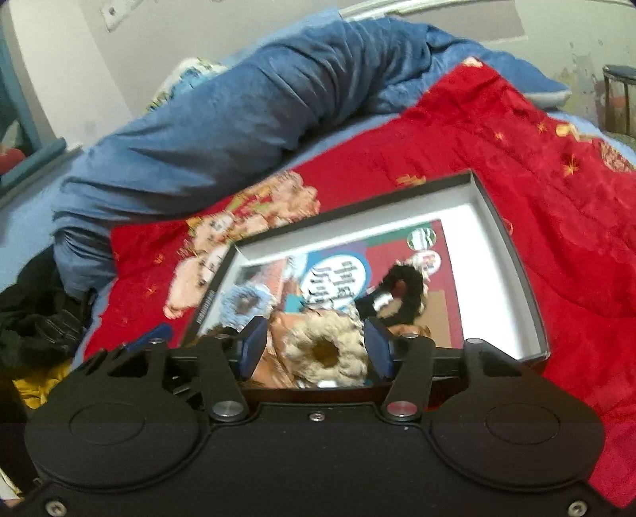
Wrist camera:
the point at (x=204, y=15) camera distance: 35 in.
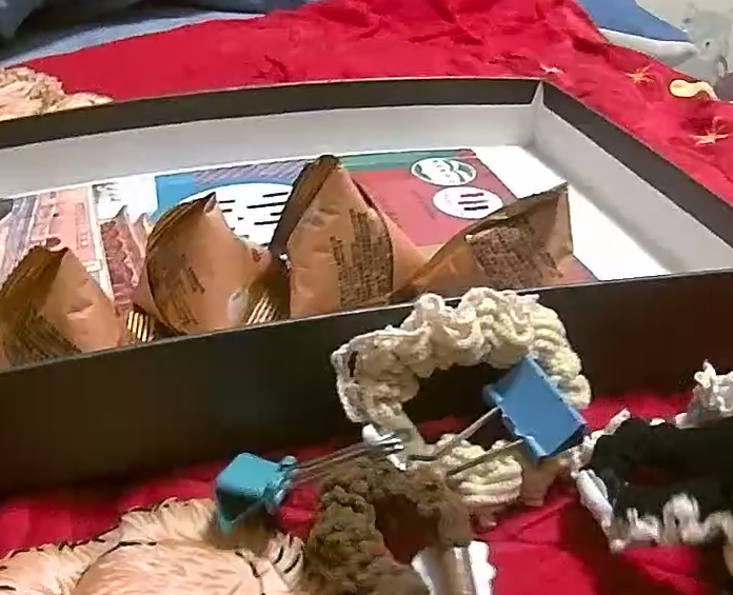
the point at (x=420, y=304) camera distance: 8 in.
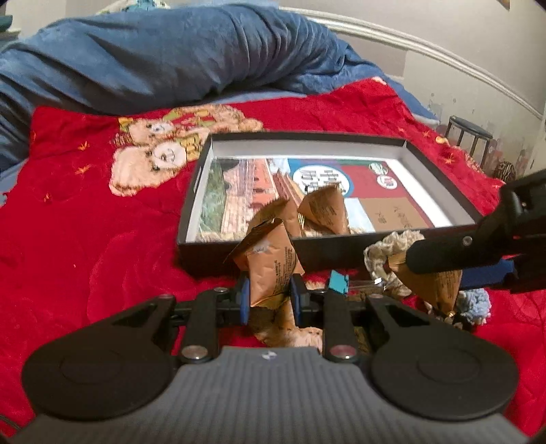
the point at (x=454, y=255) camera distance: 4 in.
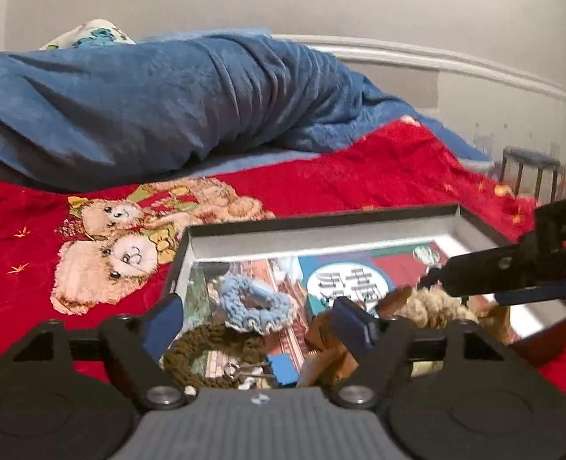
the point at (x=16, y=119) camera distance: 15 in.
